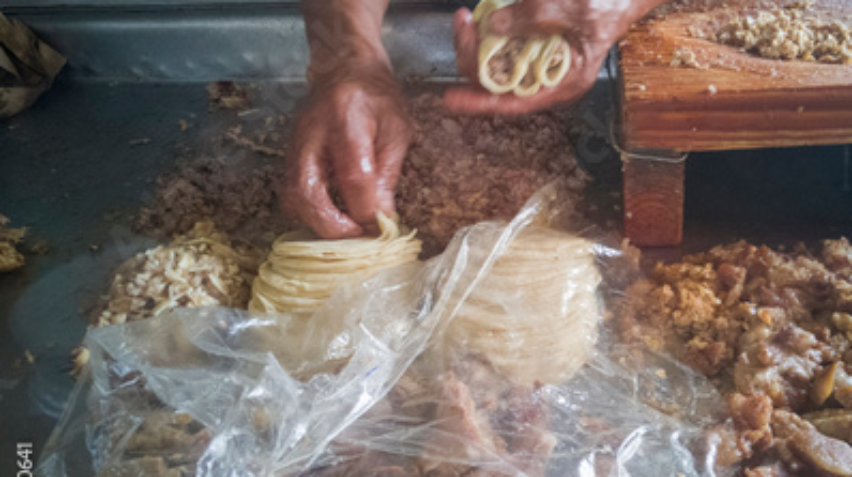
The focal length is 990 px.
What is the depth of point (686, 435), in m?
0.647
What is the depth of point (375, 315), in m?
0.688
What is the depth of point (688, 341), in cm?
71.9
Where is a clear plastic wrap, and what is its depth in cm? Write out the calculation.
Location: (386, 418)
Opposite edges: (46, 450), (713, 392)
Span in the image = sqrt((713 - 46)^2 + (450 - 392)^2) = 670 px
Physical span: about 43.0 cm
Depth = focal length * physical span / span in the image = 990 * 43.0 / 670 = 63.5 cm
